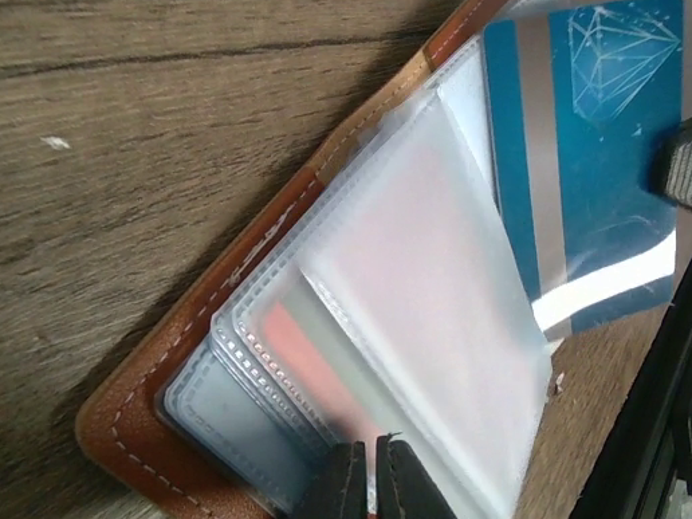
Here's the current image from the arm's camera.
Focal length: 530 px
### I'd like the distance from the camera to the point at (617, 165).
13.6 cm

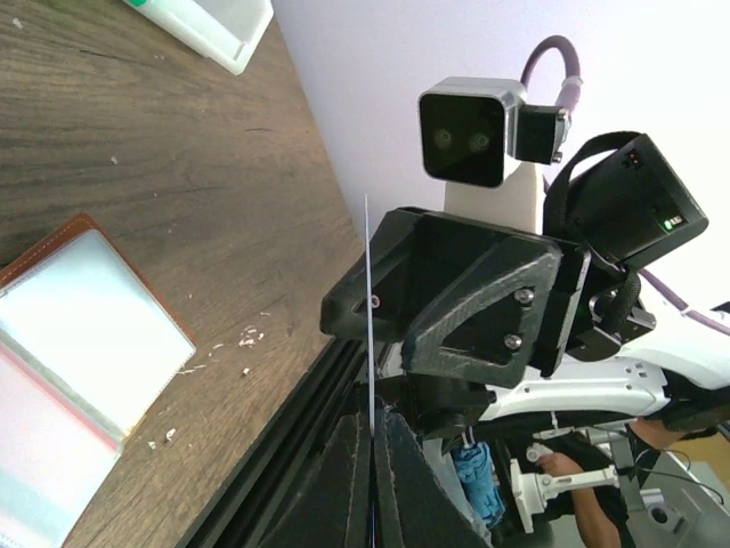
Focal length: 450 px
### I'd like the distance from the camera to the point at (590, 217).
24.6 cm

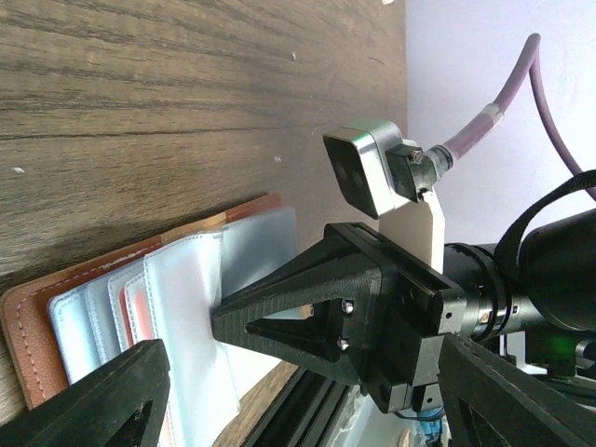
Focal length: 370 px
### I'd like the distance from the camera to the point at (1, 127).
10.1 cm

